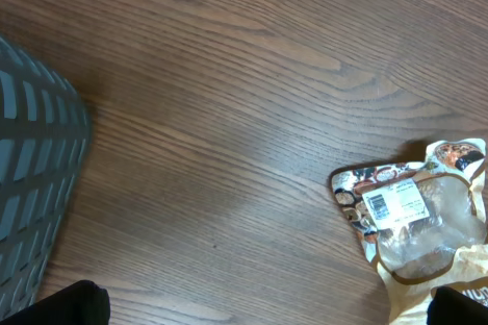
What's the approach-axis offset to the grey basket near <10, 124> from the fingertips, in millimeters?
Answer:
87 millimeters
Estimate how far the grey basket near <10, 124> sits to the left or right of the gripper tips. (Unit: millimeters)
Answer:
left by 123 millimeters
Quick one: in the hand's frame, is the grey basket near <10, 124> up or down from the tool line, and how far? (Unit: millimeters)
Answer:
up by 26 millimeters
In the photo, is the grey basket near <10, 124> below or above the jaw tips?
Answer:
above
